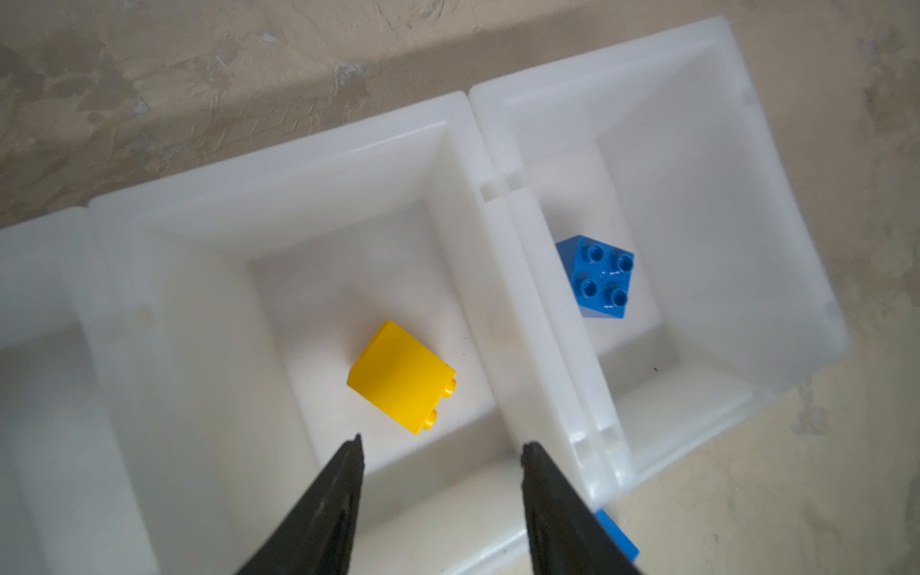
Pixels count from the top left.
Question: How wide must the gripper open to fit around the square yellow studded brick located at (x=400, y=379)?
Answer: around 3.9cm

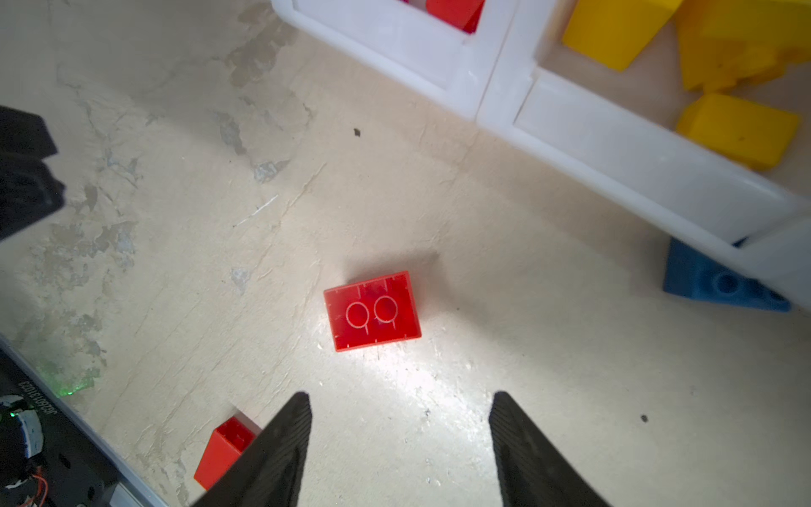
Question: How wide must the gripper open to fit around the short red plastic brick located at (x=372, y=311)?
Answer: around 3.2cm

